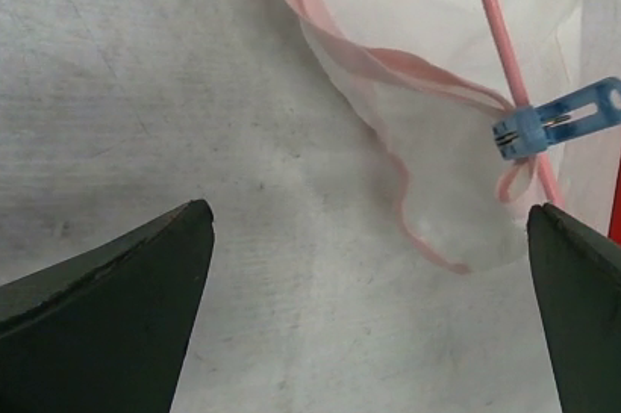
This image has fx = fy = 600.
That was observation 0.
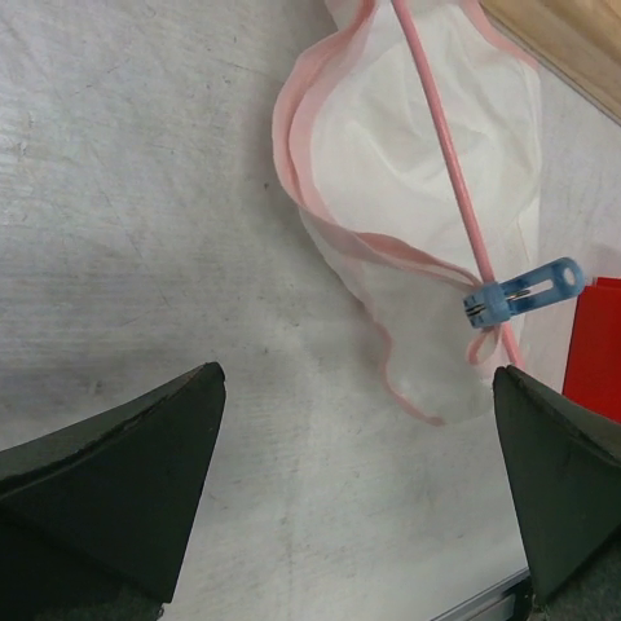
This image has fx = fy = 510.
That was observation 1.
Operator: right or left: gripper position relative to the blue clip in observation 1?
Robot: left
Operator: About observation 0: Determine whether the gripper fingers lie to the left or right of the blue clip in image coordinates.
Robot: left
